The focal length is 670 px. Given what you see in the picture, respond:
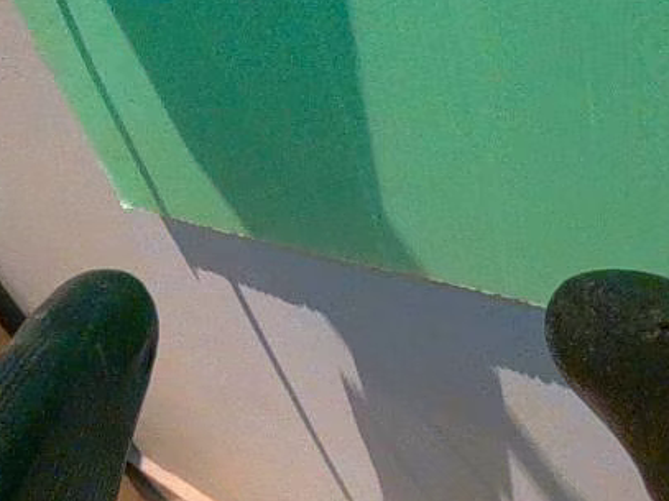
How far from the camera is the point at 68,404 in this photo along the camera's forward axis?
6.9 cm

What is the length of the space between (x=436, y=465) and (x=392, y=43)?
25.4cm

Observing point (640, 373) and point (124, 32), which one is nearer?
point (640, 373)

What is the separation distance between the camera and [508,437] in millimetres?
294

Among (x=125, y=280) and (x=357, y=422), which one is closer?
(x=125, y=280)

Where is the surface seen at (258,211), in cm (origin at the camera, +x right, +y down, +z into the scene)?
(-3.1, -1.6, 26.7)

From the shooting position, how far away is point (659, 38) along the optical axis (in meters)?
0.135

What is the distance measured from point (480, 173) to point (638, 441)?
0.111 m

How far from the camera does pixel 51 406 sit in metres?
0.067

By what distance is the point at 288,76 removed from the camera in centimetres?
20.6

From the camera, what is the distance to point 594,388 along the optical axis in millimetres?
91

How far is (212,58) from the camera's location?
0.221 metres

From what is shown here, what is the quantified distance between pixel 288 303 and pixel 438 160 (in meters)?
0.161

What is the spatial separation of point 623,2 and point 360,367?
0.758ft

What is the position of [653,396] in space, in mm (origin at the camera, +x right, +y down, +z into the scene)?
(38, 18, 79)

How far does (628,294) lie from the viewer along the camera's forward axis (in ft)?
0.287

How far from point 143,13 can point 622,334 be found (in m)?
0.198

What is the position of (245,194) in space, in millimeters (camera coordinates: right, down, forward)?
(-35, -22, 264)

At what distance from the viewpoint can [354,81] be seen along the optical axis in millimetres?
191

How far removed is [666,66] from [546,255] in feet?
0.216

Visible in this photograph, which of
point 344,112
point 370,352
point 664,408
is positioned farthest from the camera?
point 370,352

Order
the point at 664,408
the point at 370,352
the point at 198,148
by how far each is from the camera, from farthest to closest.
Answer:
the point at 370,352
the point at 198,148
the point at 664,408

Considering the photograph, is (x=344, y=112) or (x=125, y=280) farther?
(x=344, y=112)
